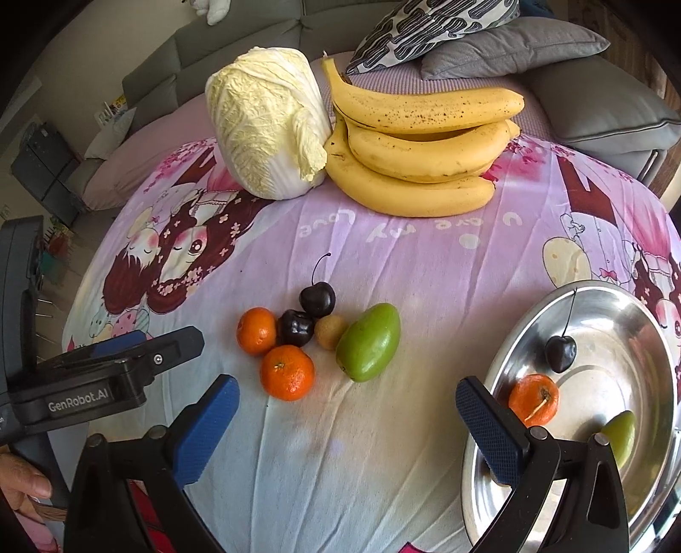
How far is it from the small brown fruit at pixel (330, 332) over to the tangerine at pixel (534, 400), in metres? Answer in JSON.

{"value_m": 0.148}

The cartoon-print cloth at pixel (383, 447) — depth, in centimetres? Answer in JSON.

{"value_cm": 15.8}

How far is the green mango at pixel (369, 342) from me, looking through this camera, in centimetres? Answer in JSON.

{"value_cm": 16.5}

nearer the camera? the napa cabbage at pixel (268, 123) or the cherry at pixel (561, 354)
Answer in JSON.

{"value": "cherry"}

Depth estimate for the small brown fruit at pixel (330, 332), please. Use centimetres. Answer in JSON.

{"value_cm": 18.6}

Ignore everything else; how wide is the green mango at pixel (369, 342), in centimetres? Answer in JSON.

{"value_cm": 3.6}

